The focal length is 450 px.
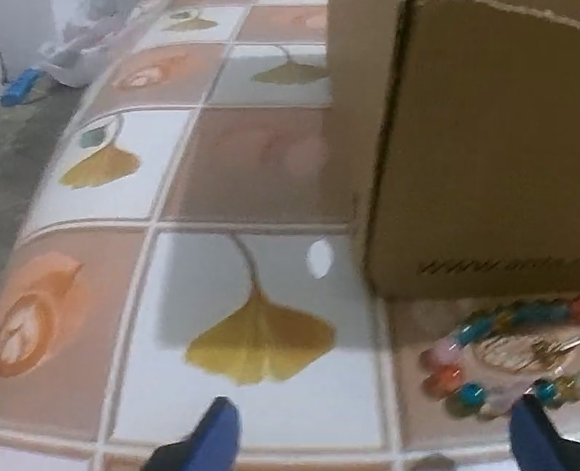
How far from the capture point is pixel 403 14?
0.296 feet

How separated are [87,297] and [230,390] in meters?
0.074

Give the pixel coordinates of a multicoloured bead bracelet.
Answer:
(531, 353)

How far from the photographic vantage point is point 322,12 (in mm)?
373

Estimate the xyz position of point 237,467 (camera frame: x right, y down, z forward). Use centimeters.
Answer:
(-1.9, 7.0, 12.3)

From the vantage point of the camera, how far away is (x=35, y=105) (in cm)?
120.1

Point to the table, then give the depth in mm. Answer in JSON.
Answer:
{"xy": [286, 190], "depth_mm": 206}

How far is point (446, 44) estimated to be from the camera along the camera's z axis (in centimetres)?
9.2

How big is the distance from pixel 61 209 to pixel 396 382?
177 millimetres

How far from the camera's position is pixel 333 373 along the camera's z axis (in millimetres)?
144

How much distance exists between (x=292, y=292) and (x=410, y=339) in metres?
0.048

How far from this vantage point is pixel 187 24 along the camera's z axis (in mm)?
361

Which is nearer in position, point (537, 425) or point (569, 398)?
point (537, 425)

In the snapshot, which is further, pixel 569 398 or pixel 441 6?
pixel 569 398

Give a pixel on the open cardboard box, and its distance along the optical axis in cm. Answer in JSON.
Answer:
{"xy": [554, 177], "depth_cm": 12.0}

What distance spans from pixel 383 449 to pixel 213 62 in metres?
0.274

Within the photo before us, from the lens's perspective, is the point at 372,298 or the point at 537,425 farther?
the point at 372,298

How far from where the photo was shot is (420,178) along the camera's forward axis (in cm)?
12.4

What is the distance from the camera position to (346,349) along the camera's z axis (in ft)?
0.494

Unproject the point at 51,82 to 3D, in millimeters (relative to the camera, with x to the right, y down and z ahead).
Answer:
(-820, -525, 1286)
